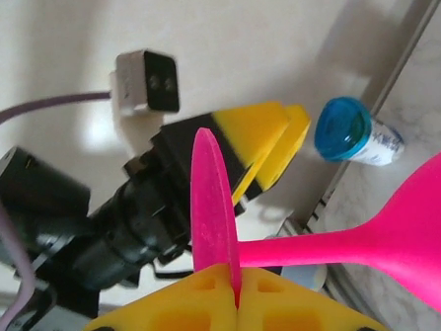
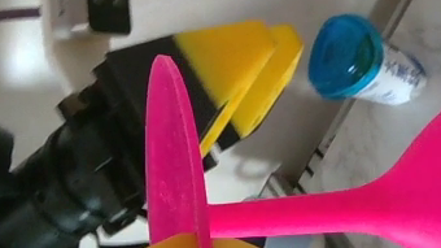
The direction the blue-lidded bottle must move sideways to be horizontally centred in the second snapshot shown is left.
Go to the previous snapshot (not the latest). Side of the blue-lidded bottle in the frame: right.
